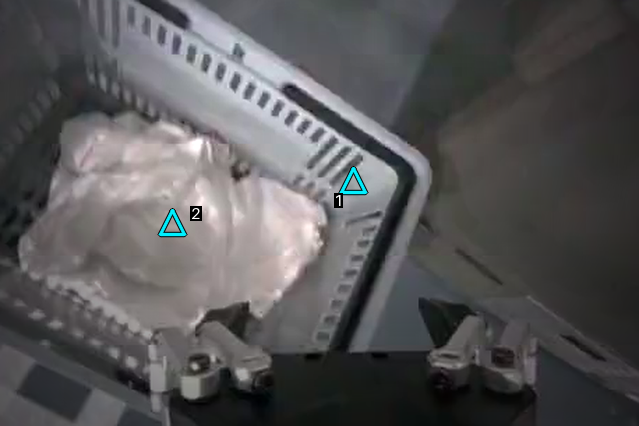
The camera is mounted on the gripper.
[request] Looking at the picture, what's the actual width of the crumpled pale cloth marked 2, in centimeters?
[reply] approx. 27.1 cm
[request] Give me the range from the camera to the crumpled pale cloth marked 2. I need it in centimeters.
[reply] approx. 47.1 cm
